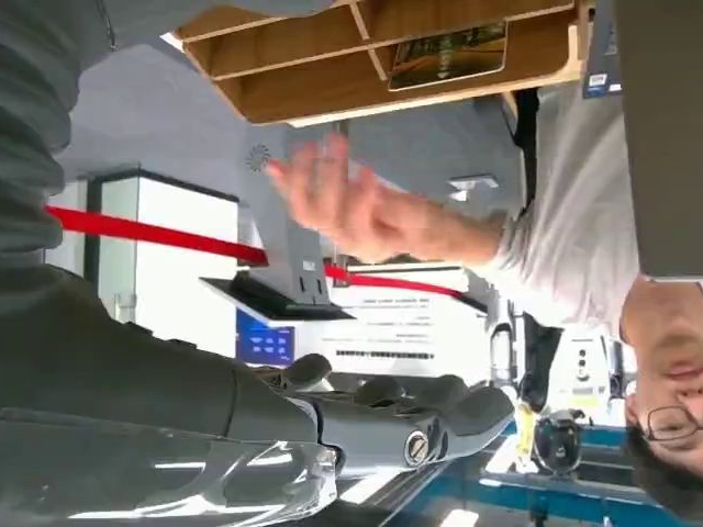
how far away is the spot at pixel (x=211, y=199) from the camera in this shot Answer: From the lens, the spot at pixel (x=211, y=199) is about 13.1 ft away.
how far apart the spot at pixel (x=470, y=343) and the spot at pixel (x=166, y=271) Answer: The real-world distance between the spot at pixel (x=470, y=343) and the spot at pixel (x=166, y=271) is approximately 17.6 ft.
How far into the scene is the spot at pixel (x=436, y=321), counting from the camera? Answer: Seen from the camera, the spot at pixel (x=436, y=321) lies at a depth of 25.7 ft.
